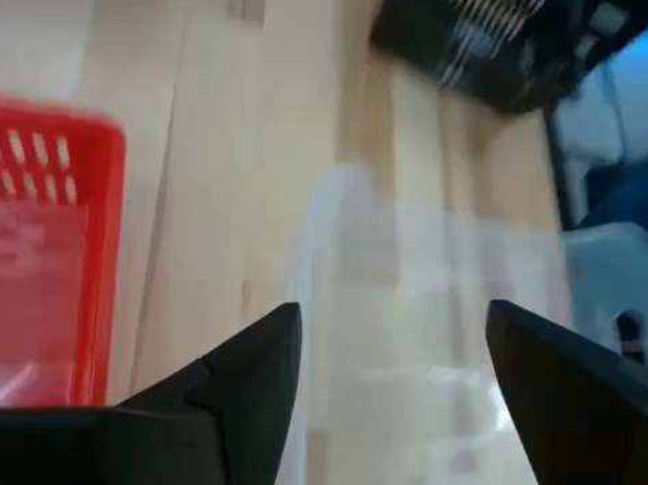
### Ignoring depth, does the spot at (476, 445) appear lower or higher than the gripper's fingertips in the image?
Lower.

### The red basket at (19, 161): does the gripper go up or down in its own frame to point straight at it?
up

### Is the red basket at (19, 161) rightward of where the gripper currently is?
No.

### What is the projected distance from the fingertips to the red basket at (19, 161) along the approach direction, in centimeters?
6.8

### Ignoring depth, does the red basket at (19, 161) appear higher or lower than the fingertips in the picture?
Higher.

